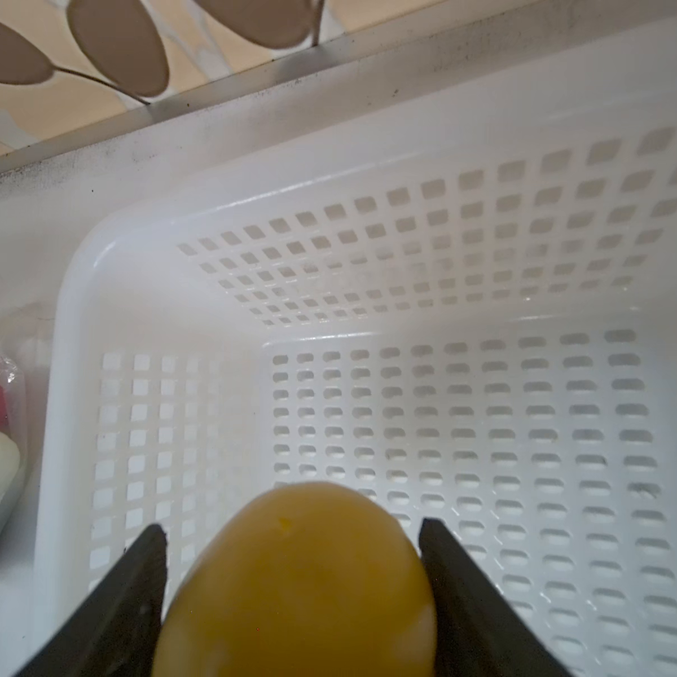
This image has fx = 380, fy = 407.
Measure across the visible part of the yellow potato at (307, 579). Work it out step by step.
True size ~ 4.9 cm
Edges: (185, 579), (427, 579)
Size in the image = 427 - 185 = 242 px
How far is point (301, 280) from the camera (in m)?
0.166
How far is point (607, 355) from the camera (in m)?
0.160
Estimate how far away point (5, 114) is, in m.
0.365
